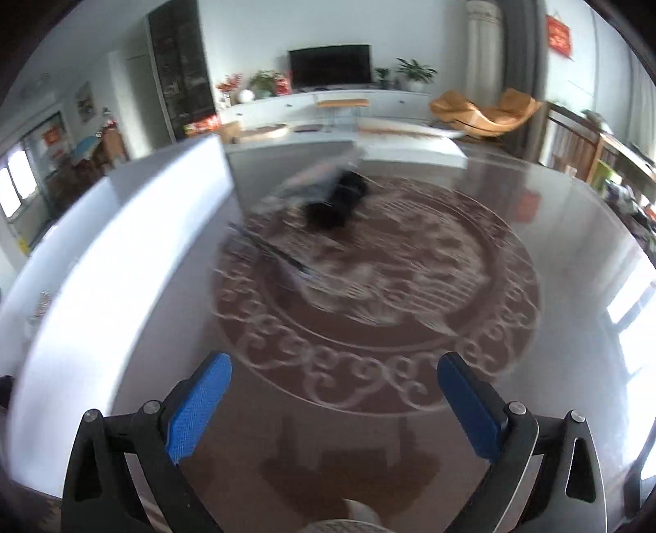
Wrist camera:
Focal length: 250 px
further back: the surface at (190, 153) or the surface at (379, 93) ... the surface at (379, 93)
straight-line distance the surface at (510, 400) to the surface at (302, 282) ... 0.198 m
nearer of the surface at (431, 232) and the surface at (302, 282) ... the surface at (302, 282)
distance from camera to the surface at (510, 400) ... 0.135 m
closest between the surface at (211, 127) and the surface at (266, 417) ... the surface at (266, 417)
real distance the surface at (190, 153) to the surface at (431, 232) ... 0.316 m
